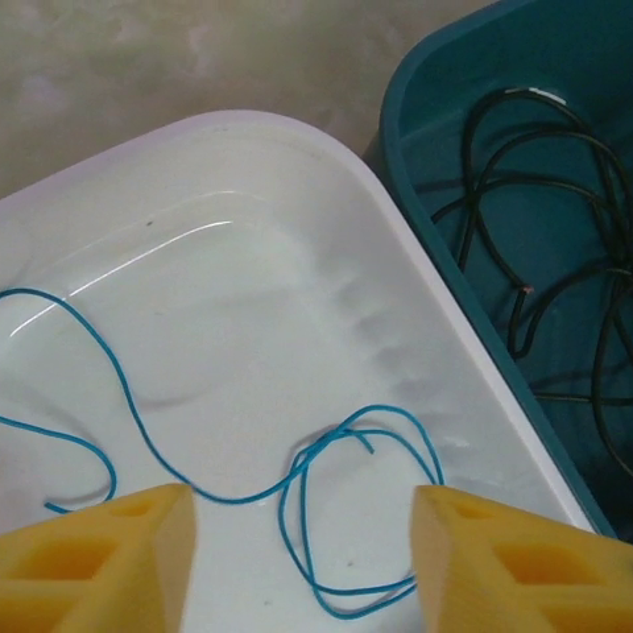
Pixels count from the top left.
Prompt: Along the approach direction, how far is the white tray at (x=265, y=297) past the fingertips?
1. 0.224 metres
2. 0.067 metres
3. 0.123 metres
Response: 3

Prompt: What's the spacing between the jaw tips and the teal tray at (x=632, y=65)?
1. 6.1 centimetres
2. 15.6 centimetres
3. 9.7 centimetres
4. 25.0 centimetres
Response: 4

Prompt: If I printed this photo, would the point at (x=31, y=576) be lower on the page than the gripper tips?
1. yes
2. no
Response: 1

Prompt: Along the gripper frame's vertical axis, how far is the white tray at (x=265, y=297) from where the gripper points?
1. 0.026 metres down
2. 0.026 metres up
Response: 1

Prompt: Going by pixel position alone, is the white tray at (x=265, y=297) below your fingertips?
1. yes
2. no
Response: 2

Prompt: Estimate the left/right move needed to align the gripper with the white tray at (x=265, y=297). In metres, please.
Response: 0.016 metres to the left

